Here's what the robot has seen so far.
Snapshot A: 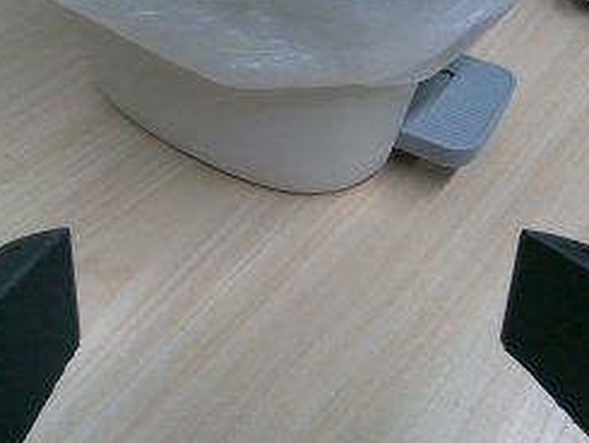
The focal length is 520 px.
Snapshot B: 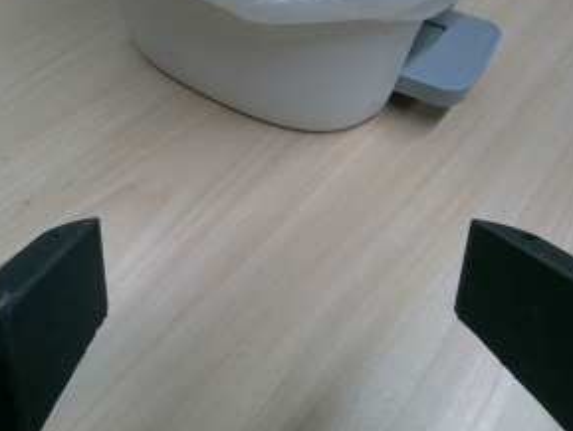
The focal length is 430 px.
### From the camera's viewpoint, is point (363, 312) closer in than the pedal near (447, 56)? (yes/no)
Yes.

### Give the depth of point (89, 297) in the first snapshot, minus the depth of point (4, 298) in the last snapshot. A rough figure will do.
5 inches.

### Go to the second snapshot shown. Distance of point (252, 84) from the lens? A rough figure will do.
8 inches.

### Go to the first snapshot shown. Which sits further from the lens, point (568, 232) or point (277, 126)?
Point (568, 232).

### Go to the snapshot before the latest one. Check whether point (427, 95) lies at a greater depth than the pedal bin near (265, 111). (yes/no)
Yes.

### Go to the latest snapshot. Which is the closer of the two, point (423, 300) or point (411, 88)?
Point (423, 300).

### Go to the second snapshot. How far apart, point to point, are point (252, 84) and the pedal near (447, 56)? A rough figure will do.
4 inches.

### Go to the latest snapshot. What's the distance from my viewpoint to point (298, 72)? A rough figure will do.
8 inches.

